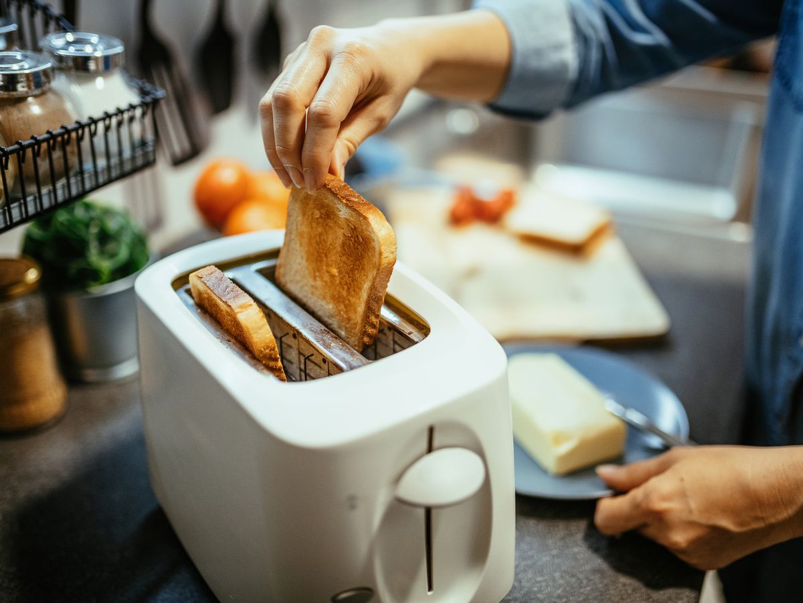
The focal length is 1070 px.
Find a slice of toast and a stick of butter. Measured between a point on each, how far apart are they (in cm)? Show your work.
Slice of toast: at (337, 258), depth ≈ 68.9 cm
Stick of butter: at (561, 415), depth ≈ 78.5 cm
Offset in the image plane ≈ 19.3 cm
Depth offset = 78.5 - 68.9 = 9.6 cm
Total distance = √(offset in the image plane² + depth offset²) = √(19.3² + 9.6²) = 21.6 cm
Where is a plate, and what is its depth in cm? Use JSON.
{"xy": [623, 393], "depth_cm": 86.7}
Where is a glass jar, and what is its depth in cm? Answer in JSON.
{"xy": [96, 88], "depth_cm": 75.0}
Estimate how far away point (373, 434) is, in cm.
56.6
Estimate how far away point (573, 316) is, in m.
1.022
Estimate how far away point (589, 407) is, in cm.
79.3
